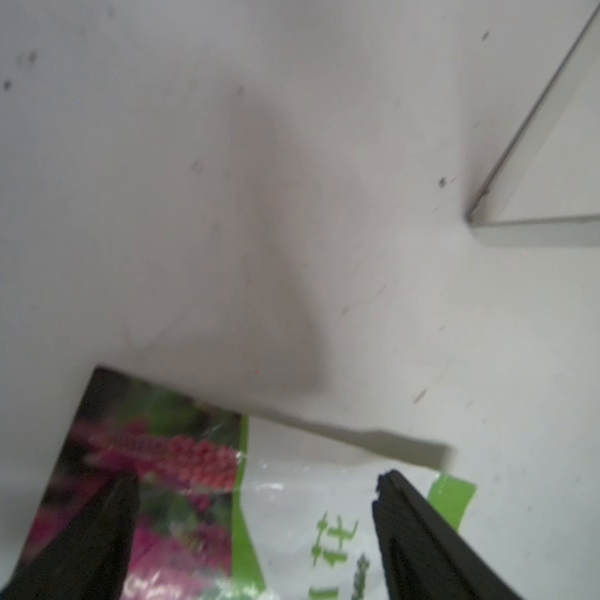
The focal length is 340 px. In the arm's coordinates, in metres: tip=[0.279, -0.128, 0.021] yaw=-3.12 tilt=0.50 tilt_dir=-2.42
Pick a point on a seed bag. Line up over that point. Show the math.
Seed bag: at (197, 468)
Where the gripper would land: (245, 464)
Error right in the image ≈ -0.015 m
Error up in the image ≈ 0.003 m
Image right, in the arm's axes = (cos(yaw), sin(yaw)) = (cos(-3.12), sin(-3.12)) = (-1.000, -0.022)
Image up, in the arm's axes = (-sin(yaw), cos(yaw)) = (0.022, -1.000)
Move = error right × image right + error up × image up = -0.015 × (-1.000, -0.022) + 0.003 × (0.022, -1.000) = (0.015, -0.003) m
New position = tip + move = (0.279, -0.128) + (0.015, -0.003) = (0.294, -0.131) m
Length of the move = √(0.015² + (-0.003)²) = 0.015 m
Lined up before the move (within 0.02 m)? 0.015 < 0.02, so yes
